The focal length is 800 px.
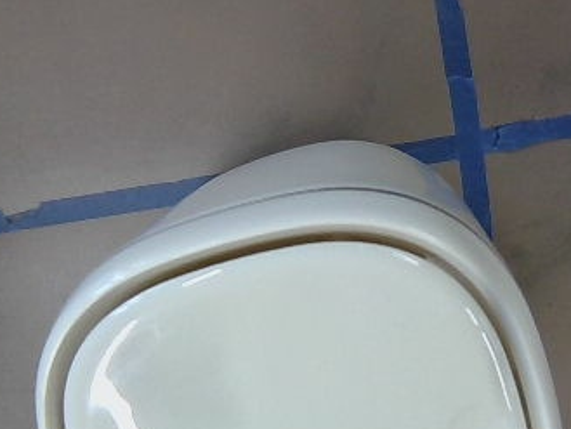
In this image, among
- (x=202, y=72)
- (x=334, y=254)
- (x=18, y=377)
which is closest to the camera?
(x=334, y=254)

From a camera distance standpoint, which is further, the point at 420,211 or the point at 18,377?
the point at 18,377

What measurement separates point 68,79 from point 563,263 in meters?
0.208

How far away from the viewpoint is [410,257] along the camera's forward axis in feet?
0.600

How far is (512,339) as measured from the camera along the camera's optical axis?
0.187 metres

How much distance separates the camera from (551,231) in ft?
1.031

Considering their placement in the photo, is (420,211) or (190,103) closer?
(420,211)

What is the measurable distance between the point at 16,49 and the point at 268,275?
0.183 m

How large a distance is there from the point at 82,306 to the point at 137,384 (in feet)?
0.075

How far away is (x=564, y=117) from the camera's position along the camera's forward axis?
303mm

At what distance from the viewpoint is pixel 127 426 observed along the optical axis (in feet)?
0.659

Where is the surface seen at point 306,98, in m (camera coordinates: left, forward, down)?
(-0.008, 0.313, -0.045)

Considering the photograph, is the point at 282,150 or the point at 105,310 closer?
the point at 105,310

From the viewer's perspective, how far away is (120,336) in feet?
0.635

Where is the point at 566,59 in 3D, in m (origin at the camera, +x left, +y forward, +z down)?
(-0.106, 0.298, -0.059)

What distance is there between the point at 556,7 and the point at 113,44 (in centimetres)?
16.7

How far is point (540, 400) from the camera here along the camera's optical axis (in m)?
0.189

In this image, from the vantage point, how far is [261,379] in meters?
0.194

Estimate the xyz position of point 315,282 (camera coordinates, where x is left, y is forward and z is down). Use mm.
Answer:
(-7, 186, 16)

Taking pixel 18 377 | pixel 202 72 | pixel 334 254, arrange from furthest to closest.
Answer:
pixel 18 377 > pixel 202 72 > pixel 334 254

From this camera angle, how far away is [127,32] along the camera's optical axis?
12.38 inches

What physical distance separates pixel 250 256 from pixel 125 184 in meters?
0.155

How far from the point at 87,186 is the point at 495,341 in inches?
7.77
